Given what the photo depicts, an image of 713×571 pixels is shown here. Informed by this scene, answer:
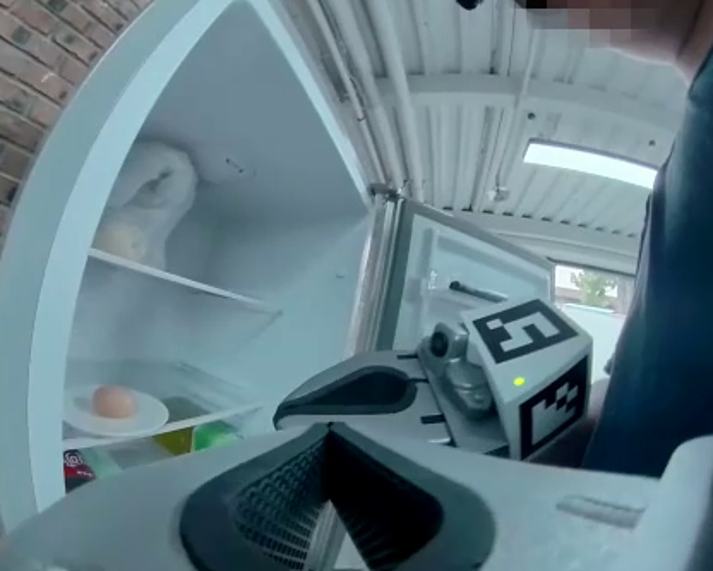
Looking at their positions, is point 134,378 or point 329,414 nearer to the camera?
point 329,414

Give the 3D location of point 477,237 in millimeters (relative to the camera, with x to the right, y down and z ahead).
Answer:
(262, -105, 536)

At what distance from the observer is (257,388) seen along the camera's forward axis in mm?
505

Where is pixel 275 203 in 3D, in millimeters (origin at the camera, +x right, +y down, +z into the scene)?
(-166, -172, 509)

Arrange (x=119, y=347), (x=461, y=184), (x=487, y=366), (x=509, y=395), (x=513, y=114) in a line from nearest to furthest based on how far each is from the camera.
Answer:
(x=509, y=395), (x=487, y=366), (x=119, y=347), (x=513, y=114), (x=461, y=184)

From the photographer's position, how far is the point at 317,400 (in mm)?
162

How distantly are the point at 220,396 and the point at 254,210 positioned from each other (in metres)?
0.434

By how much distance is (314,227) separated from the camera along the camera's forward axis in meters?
0.552

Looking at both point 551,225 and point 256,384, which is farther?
point 551,225

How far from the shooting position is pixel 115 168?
9.7 centimetres

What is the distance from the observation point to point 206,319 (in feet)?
1.867

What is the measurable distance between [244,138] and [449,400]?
39.4cm

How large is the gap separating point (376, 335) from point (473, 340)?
1.052 feet

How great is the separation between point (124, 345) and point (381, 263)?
58.1 cm

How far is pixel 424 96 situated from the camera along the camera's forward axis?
1.513 metres

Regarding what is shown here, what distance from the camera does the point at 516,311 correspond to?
16.5 cm

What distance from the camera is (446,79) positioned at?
1.464m

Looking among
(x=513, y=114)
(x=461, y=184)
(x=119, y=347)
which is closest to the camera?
(x=119, y=347)

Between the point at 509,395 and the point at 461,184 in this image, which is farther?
the point at 461,184

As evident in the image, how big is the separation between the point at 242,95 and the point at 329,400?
33.2 cm

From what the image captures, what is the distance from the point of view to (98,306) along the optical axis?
0.374 metres

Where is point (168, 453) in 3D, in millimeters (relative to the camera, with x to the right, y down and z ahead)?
(-385, 347, 395)

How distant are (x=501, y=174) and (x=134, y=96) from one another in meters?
2.897
